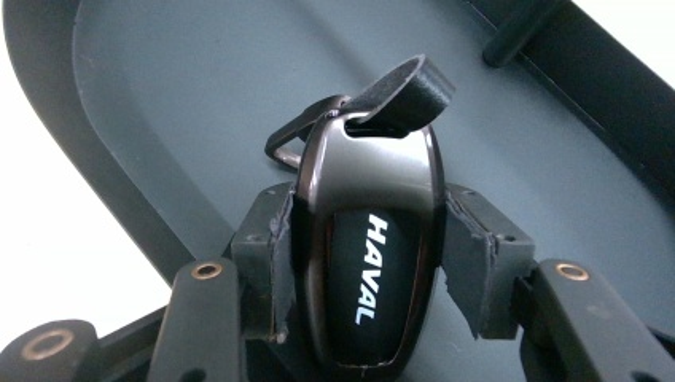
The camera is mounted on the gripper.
Need depth of the short black strap near 401,94 from the camera.
Answer:
2.9 inches
Need depth of the dark oval tray near 175,88 from the camera.
Answer:
5.4 inches
Need depth of the dark car key fob near 366,239 from the camera.
Answer:
3.3 inches
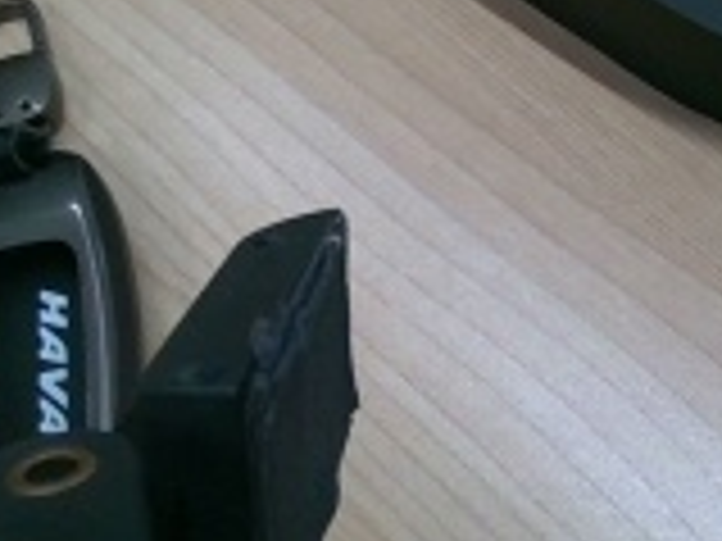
Need depth of the surface at 84,215 from the camera.
Answer:
8.3 inches
Need depth of the surface at 106,356 from the camera.
Answer:
8.0 inches
Need depth of the key fob near 15,315 from the camera.
Answer:
8.2 inches
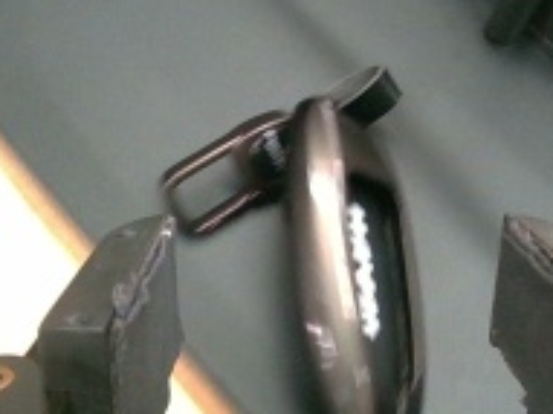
Need depth of the dark glossy carabiner clip near 351,299 from the camera.
Answer:
5.8 inches
Need depth of the black oval tray near 108,27 from the camera.
Answer:
8.0 inches
Need depth of the surface at 10,224 from the camera.
Answer:
7.1 inches
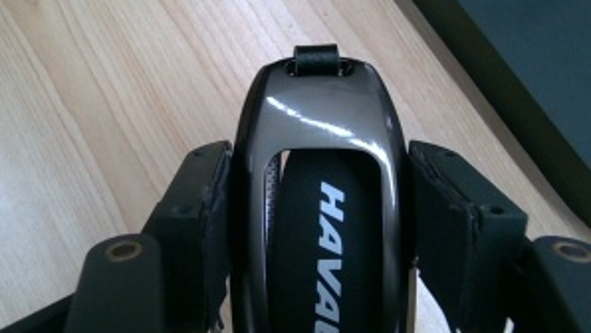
Need depth of the glossy black car key fob near 320,211 from the camera.
Answer:
3.5 inches
Need depth of the surface at 177,316 from the camera.
Answer:
2.9 inches
Need depth of the tray wall near 498,100 from the camera.
Answer:
8.0 inches
